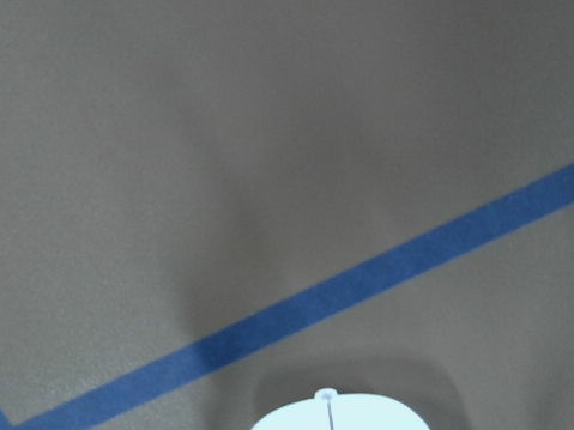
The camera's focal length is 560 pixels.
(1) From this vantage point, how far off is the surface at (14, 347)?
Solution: About 16.2 centimeters
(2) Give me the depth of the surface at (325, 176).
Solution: About 15.1 centimeters
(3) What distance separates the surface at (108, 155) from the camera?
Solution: About 15.2 centimeters
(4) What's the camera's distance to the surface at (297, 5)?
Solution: About 14.3 centimeters
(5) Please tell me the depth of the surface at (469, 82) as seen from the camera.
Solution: About 14.6 centimeters
